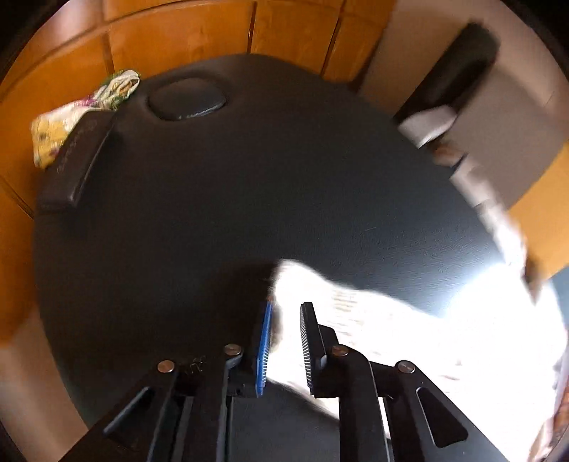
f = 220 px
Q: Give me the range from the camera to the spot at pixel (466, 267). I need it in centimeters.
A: 18.8 cm
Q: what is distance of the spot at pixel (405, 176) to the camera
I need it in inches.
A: 8.8 in
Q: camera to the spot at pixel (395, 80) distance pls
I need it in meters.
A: 0.712 m
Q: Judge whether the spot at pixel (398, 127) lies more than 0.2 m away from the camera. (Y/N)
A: Y
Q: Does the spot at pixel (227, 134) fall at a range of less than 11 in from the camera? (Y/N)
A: Y
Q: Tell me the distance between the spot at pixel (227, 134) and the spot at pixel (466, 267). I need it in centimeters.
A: 30.6 cm
